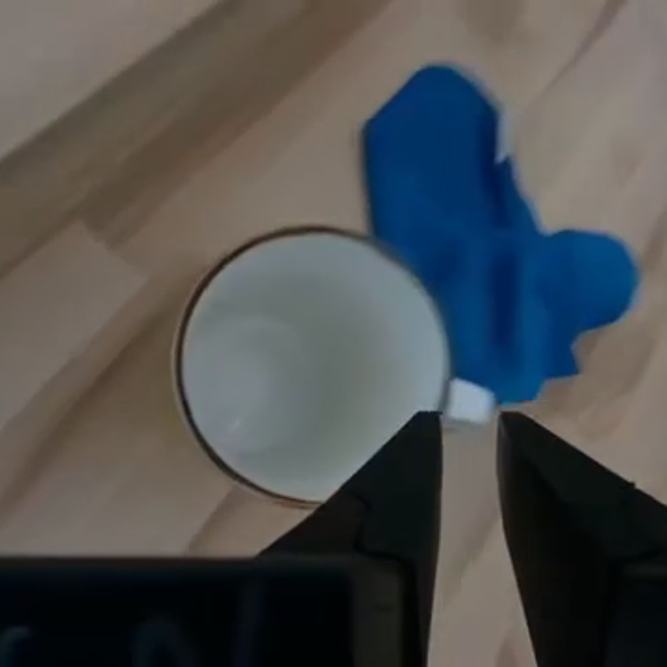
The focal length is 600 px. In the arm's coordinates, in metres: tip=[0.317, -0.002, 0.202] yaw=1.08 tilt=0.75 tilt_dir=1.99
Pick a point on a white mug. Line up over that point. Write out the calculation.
White mug: pixel (312, 345)
Going straight down, the gripper lands at: (305, 456)
Offset right in the image ≈ 0.000 m
Offset up in the image ≈ 0.035 m
Image right, in the arm's axes = (cos(yaw), sin(yaw)) = (cos(1.08), sin(1.08)) = (0.471, 0.882)
Image up, in the arm's axes = (-sin(yaw), cos(yaw)) = (-0.882, 0.471)
Move = offset right × image right + offset up × image up = 0.000 × (0.471, 0.882) + 0.035 × (-0.882, 0.471) = (-0.031, 0.016) m
New position = tip + move = (0.317, -0.002) + (-0.031, 0.016) = (0.286, 0.014) m
Distance to move = √((-0.031)² + 0.016²) = 0.035 m
Lined up before the move (within 0.02 m)? 0.035 ≥ 0.02, so no
